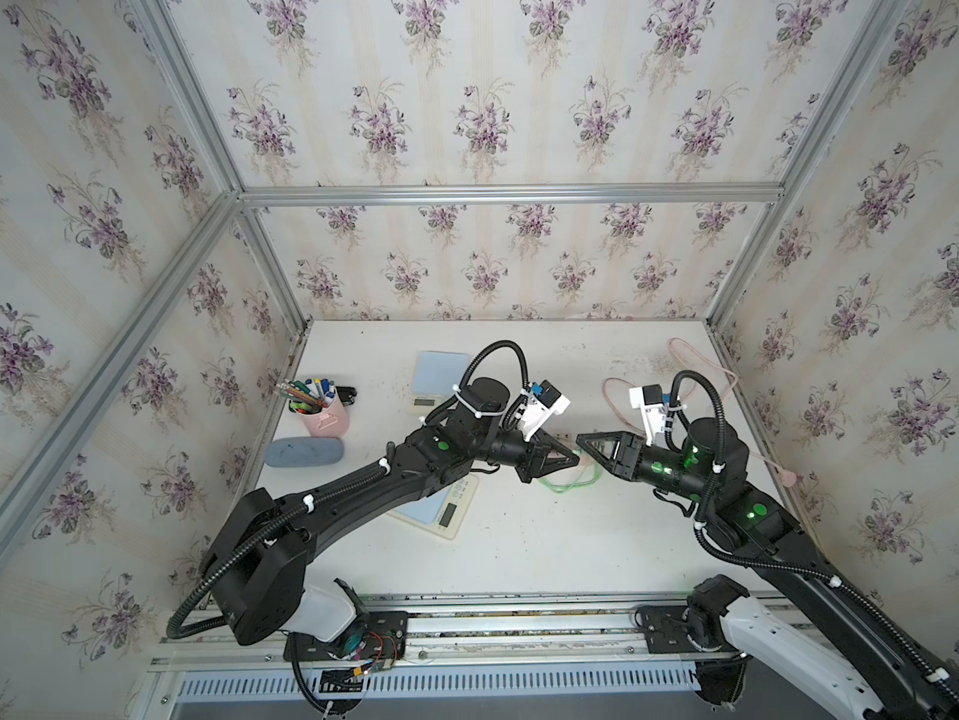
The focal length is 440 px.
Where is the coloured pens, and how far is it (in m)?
(309, 395), 0.940 m
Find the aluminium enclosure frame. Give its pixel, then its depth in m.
(778, 195), 0.960 m
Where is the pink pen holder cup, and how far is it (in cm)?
(332, 420), 92.4 cm
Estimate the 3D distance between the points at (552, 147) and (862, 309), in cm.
66.9
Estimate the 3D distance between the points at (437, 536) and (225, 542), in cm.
46.3
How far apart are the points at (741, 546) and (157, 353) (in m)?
0.934
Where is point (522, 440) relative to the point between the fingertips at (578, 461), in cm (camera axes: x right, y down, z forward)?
-9.1, -4.3, -4.5
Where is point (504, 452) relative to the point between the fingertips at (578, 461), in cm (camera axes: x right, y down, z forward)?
-11.9, -2.7, -5.7
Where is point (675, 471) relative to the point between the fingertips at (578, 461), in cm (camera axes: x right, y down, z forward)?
11.3, -1.1, -10.9
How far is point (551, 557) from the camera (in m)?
0.830
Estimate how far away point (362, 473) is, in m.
0.512
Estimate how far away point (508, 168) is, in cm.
95.4
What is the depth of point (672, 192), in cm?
98.8
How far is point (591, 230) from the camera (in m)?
1.064
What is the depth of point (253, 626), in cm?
42.2
